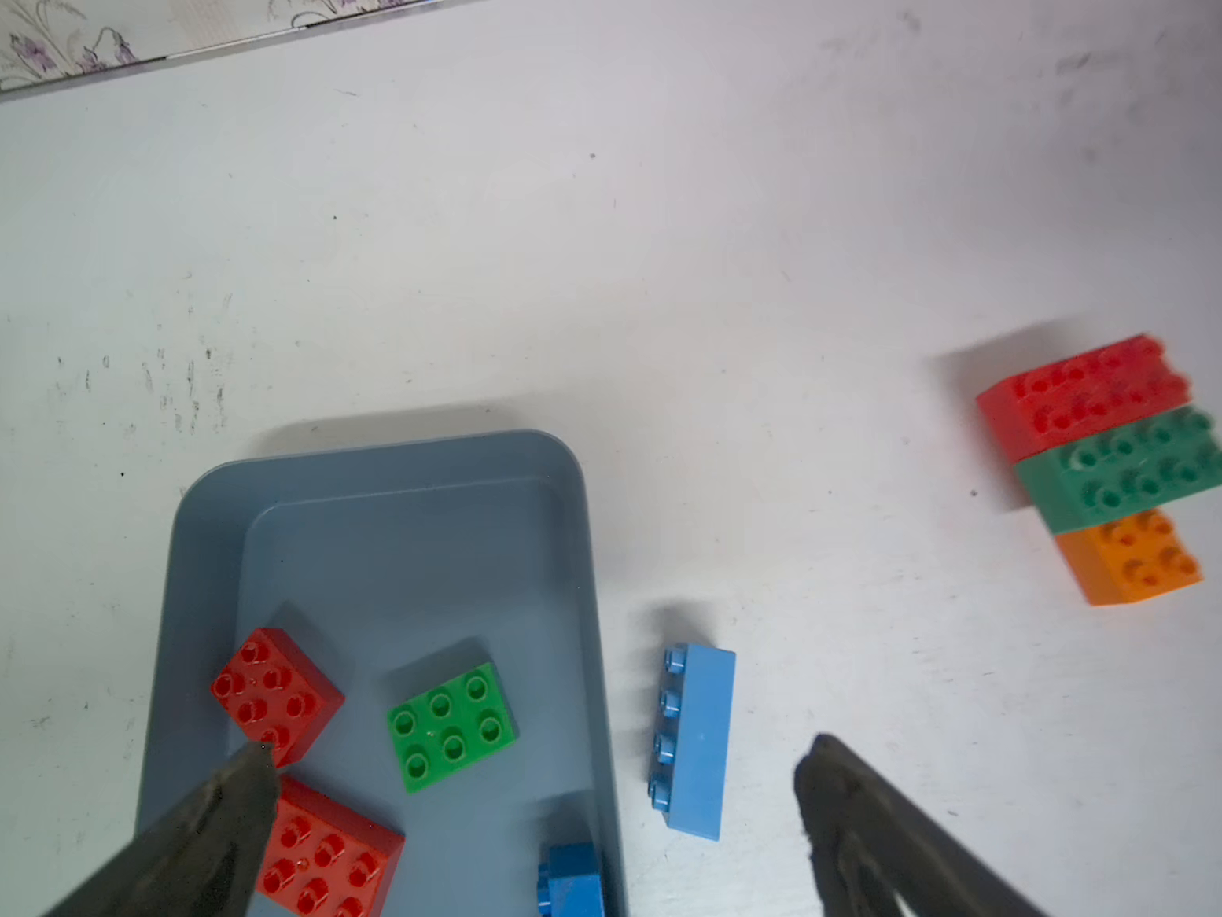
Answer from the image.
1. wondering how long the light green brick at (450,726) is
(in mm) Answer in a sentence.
The longest measurement of the light green brick at (450,726) is around 49 millimeters.
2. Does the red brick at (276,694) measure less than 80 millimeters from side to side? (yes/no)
Yes.
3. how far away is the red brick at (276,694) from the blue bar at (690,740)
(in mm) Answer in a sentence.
The distance of the blue bar from the red brick at (276,694) is about 177 millimeters.
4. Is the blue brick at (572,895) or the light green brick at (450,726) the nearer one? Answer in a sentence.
Between the blue brick at (572,895) and the light green brick at (450,726), the one that comes first in depth is the blue brick.
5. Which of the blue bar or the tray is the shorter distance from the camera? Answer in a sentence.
Of the blue bar and the tray, the camera is closer to the blue bar.
